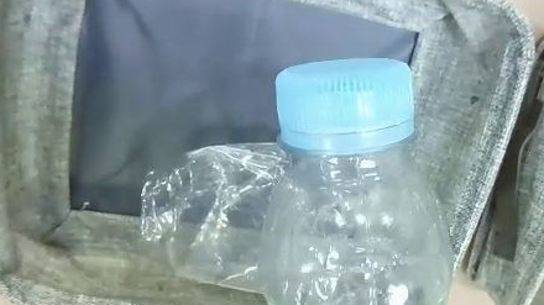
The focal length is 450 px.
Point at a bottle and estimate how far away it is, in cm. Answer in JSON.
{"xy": [354, 268], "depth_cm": 10.0}
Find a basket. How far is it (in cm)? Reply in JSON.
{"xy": [8, 145], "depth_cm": 21.8}
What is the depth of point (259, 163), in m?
0.267
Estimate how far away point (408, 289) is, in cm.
10.1
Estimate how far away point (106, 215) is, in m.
0.282
